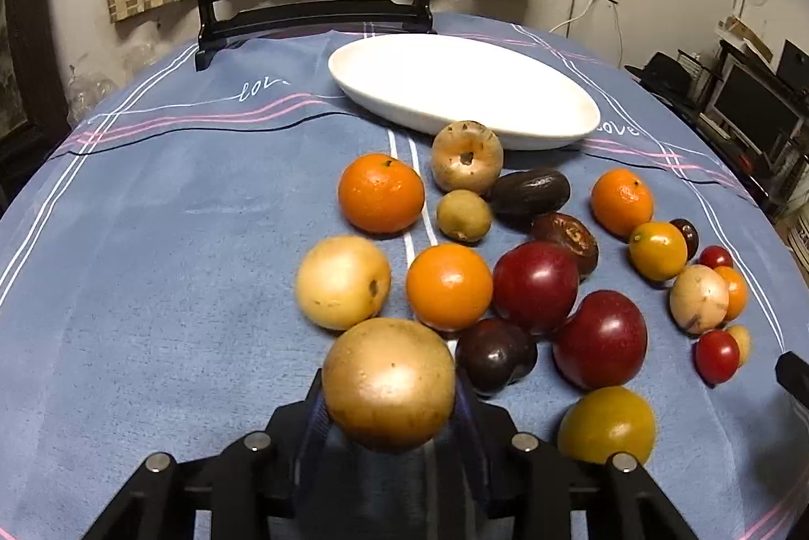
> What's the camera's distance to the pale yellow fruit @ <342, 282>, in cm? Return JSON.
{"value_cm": 12.5}
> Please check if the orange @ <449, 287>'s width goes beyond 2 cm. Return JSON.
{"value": true}
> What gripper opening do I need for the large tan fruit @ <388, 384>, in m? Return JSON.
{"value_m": 0.042}
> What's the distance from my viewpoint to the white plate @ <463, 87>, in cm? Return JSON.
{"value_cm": 29.9}
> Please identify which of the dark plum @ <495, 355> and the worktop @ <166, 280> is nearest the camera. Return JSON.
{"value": "dark plum"}
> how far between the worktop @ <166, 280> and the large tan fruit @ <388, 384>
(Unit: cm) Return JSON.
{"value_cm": 13.3}
